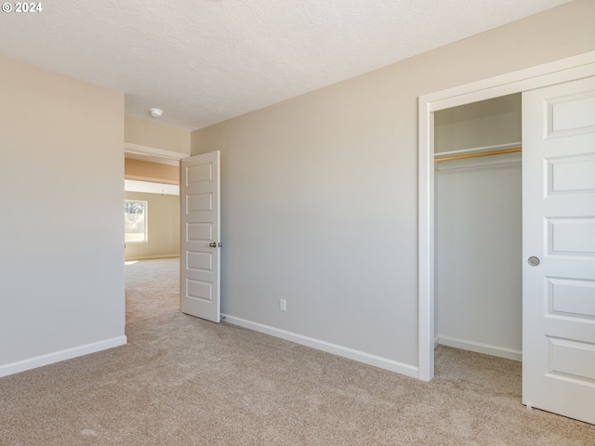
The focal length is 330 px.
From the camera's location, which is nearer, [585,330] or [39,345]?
[585,330]

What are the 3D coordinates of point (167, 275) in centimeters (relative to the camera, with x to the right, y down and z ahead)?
(-310, 125, 777)

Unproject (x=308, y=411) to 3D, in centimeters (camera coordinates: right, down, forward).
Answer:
(7, 121, 210)

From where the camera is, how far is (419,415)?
80.6 inches

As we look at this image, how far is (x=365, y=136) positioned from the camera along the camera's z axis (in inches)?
112

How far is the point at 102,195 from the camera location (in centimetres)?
318

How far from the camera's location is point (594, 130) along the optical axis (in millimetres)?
1883

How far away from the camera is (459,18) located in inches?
82.4

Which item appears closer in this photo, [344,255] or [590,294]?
[590,294]

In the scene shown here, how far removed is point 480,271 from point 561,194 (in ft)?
4.28

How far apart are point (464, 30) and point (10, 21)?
302cm

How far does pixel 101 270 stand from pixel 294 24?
279cm

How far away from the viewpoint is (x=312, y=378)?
2.55 m

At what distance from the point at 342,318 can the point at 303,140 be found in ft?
5.86

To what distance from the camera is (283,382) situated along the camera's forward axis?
2486mm

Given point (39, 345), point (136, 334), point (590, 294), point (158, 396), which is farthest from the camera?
point (136, 334)

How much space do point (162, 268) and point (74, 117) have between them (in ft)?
22.0

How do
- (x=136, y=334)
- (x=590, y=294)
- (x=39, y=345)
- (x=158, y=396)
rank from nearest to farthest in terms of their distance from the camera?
(x=590, y=294) < (x=158, y=396) < (x=39, y=345) < (x=136, y=334)

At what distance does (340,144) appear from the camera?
303 centimetres

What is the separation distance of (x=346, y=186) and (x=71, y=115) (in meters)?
2.60

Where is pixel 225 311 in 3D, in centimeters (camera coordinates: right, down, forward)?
(-92, 113, 414)

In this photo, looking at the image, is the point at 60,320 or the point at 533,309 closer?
the point at 533,309

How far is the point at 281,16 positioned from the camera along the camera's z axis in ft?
6.84
